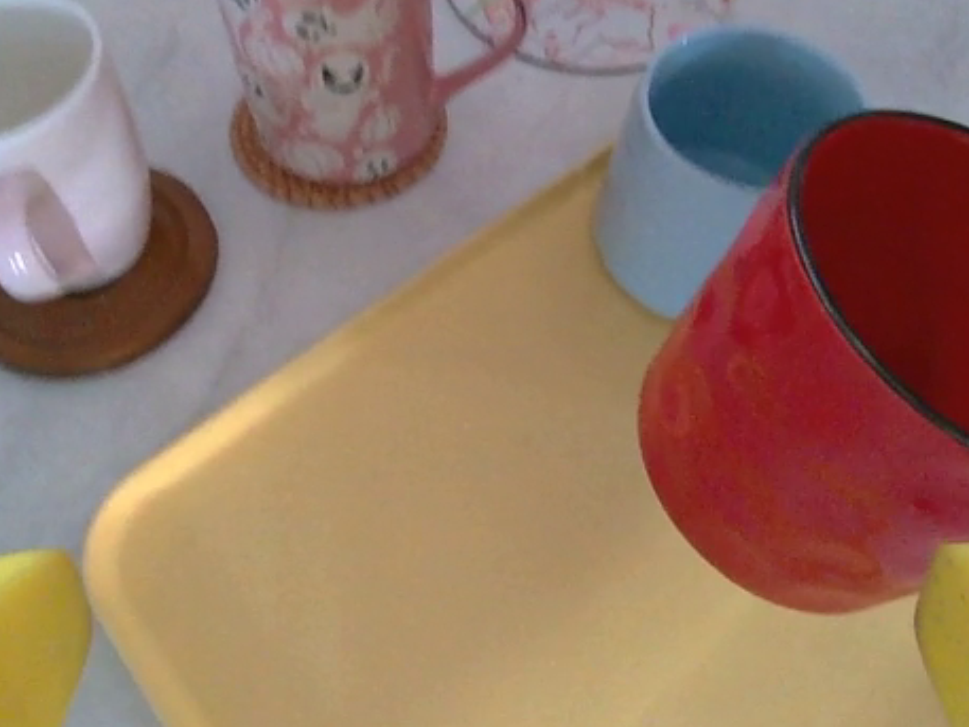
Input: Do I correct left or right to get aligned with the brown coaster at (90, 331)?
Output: left
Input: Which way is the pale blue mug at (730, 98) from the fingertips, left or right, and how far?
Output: right 4.1 inches
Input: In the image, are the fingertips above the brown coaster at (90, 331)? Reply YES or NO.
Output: NO
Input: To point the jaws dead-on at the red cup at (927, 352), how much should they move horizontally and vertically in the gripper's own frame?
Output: right 4.5 inches, then down 1.6 inches
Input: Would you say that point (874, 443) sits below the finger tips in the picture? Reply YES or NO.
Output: NO
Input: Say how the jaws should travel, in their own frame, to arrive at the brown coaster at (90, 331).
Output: left 6.6 inches, then down 3.8 inches, then forward 9.0 inches
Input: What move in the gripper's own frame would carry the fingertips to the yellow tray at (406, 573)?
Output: left 1.3 inches, then down 6.0 inches, then forward 6.0 inches
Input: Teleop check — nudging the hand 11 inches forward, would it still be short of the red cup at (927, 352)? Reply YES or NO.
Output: NO
